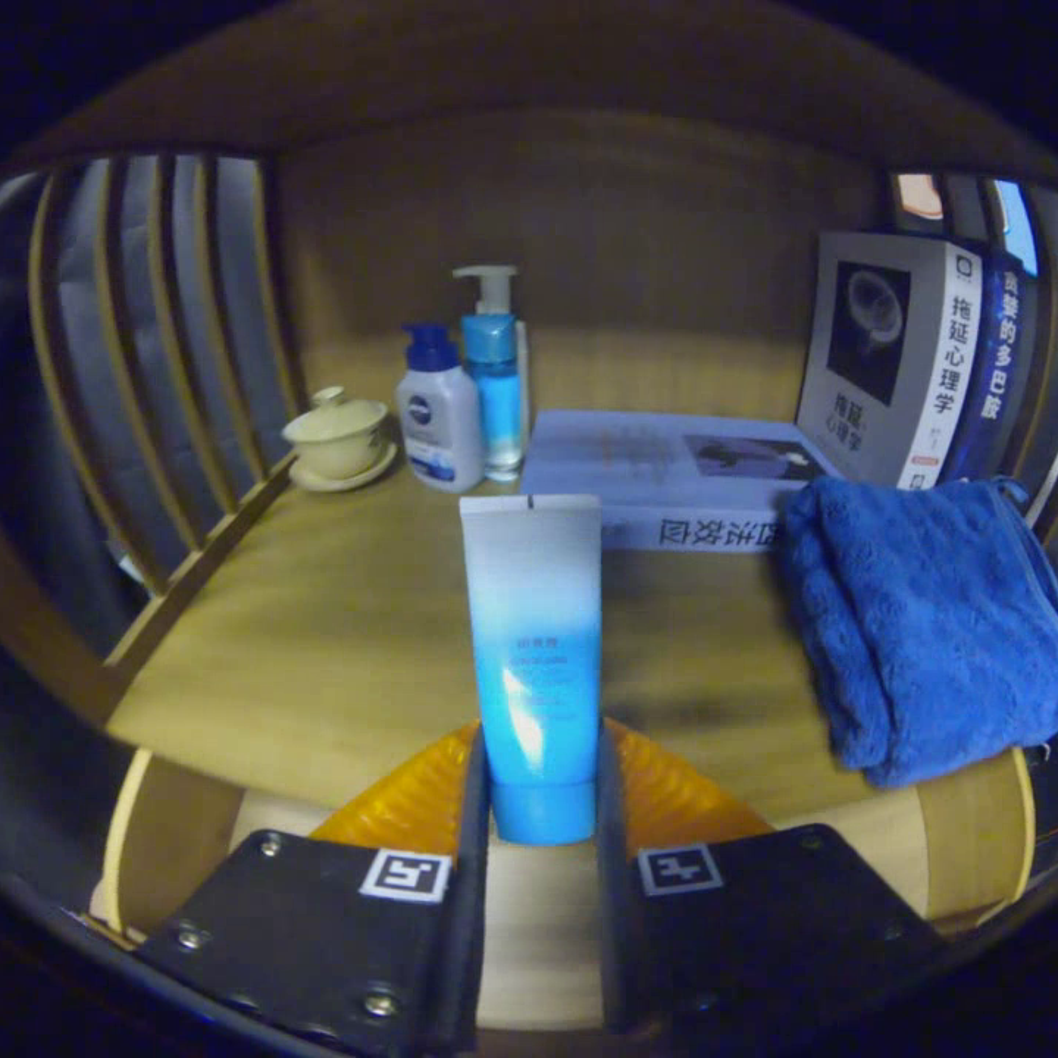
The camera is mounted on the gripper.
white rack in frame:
No.
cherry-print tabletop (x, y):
Not in the image.
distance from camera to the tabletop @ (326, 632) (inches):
9
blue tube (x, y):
(534, 647)
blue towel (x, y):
(929, 632)
